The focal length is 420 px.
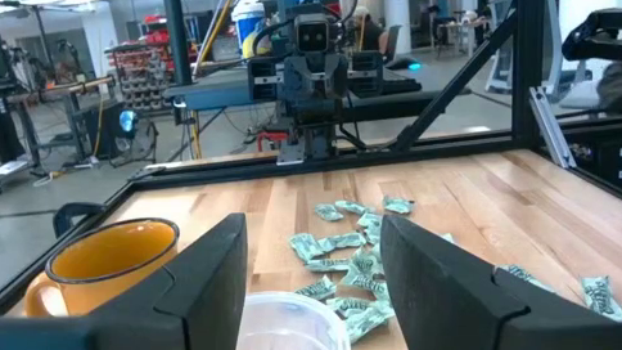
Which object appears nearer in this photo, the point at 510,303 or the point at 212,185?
the point at 510,303

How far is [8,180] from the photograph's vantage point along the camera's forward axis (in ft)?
10.241

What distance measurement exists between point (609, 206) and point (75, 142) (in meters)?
3.656

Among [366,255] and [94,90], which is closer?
[366,255]

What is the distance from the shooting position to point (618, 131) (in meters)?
0.675

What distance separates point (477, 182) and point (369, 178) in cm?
14.4

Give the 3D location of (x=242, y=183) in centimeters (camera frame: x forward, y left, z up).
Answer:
(65.9, 11.1, -1.3)

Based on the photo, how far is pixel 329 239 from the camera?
1.519ft

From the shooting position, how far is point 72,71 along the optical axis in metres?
3.576

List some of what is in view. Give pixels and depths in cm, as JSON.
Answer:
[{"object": "translucent cup", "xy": [287, 333], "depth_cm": 27.2}]

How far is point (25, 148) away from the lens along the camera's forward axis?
3.411m

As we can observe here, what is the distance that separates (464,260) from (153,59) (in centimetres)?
370.4

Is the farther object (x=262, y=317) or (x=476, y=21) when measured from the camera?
(x=476, y=21)

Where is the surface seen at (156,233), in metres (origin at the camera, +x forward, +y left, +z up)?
(0.377, 0.144, -0.054)

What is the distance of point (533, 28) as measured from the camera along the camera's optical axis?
636 millimetres

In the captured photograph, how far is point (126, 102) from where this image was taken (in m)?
3.441

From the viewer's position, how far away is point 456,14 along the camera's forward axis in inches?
142.66

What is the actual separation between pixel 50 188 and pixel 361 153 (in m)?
2.947
